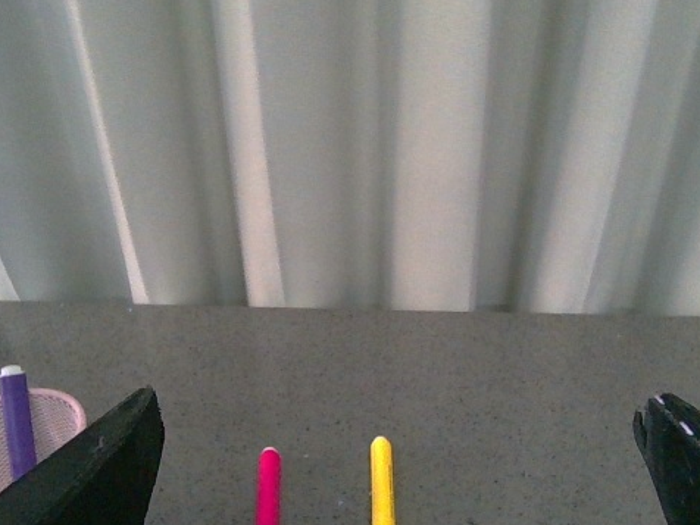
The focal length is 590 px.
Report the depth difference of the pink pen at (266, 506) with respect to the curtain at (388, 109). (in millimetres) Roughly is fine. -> -165
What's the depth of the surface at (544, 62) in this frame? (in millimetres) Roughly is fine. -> 561
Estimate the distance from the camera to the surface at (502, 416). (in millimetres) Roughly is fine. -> 500
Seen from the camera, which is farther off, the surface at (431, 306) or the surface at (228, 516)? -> surface at (431, 306)
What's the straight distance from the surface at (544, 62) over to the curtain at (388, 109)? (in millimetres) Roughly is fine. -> 154
